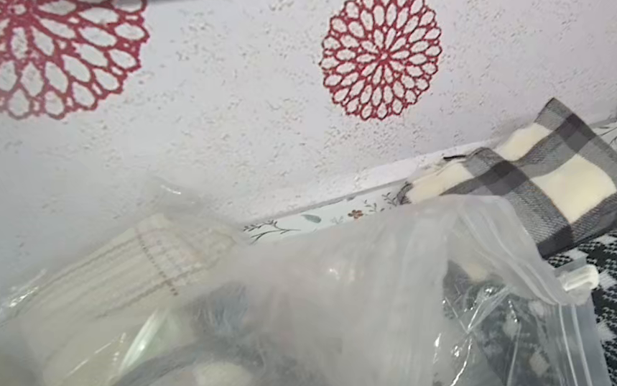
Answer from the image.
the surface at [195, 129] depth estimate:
23.5 in.
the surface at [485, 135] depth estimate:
27.7 in.
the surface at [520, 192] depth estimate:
20.1 in.
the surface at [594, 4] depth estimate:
24.6 in.
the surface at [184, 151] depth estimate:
23.9 in.
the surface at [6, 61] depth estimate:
20.5 in.
